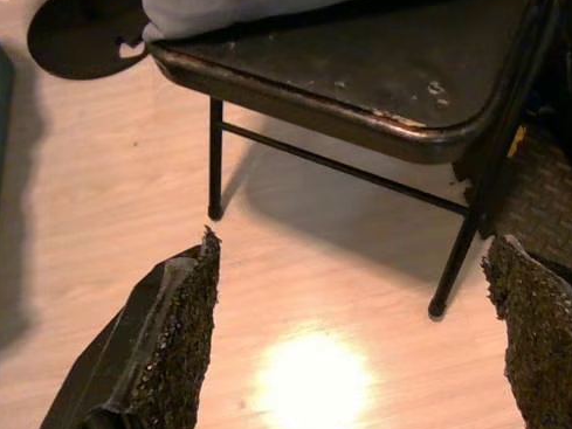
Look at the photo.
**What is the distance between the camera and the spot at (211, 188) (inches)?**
32.0 inches.

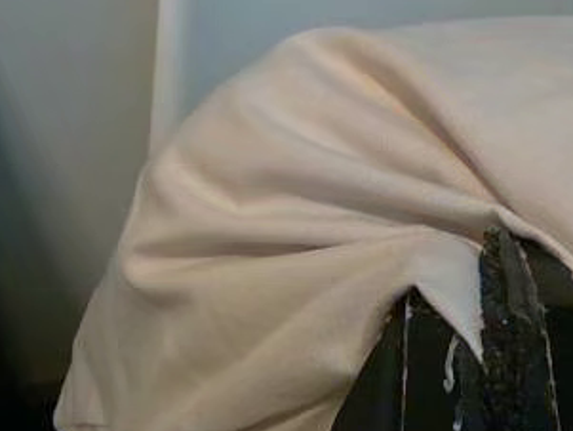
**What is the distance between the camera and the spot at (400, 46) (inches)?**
5.8 inches.

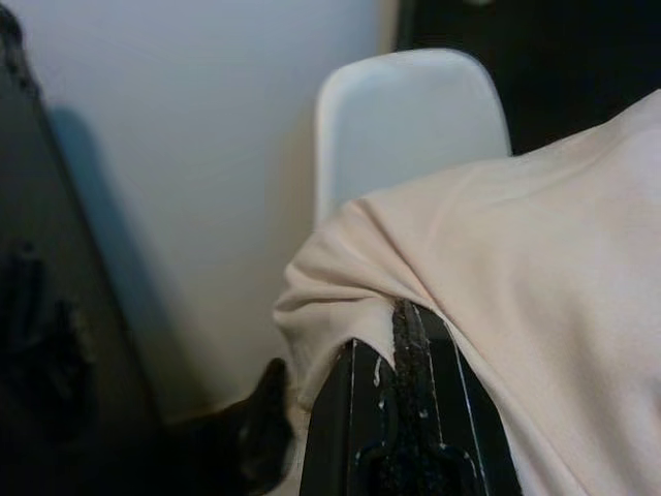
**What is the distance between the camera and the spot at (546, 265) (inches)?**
4.4 inches.

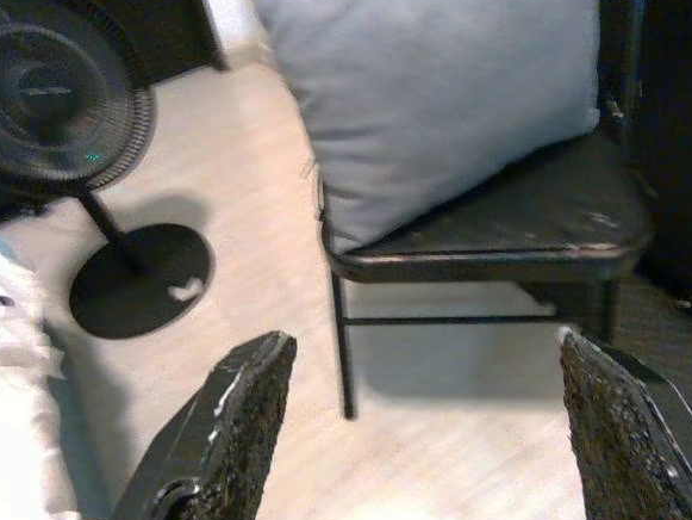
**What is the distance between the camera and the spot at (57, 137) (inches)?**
29.8 inches.

